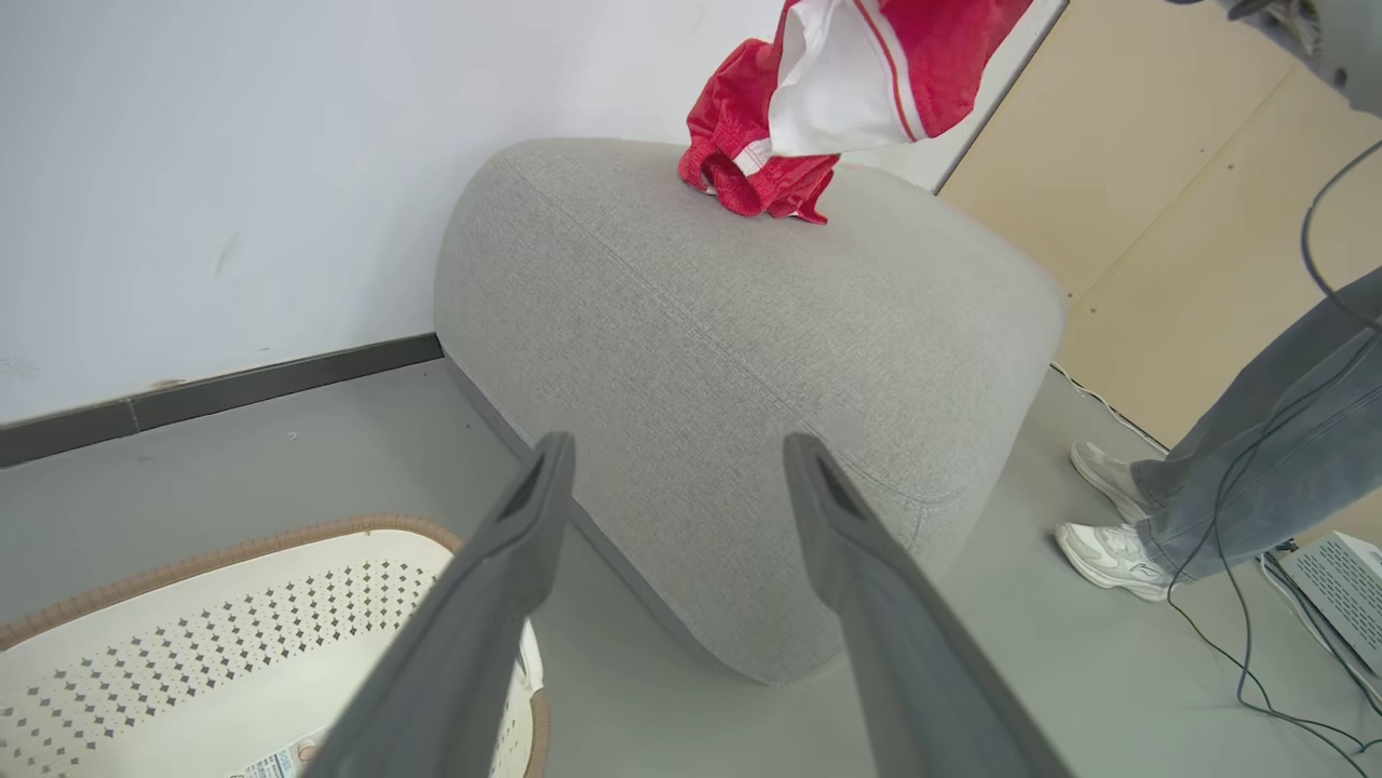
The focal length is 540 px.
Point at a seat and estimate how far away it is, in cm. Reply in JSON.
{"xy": [734, 325], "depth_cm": 39.5}
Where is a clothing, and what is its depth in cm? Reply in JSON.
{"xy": [745, 162], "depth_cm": 45.5}
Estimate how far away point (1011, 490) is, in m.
1.078
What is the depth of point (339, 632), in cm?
41.4
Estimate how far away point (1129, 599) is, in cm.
95.5
